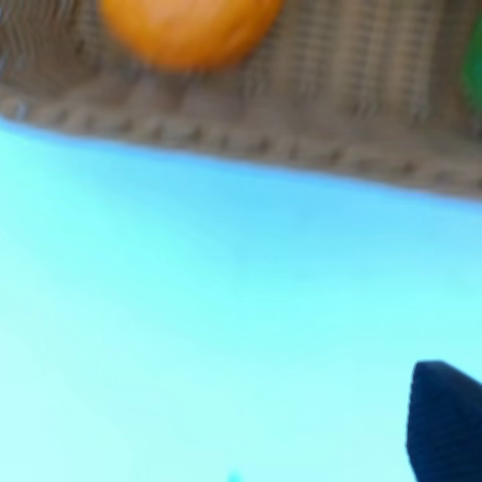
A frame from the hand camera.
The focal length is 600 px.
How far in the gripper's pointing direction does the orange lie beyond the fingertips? ~12.6 cm
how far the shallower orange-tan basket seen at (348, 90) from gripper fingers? ~18.5 cm
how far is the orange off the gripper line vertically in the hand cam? 6.1 cm up
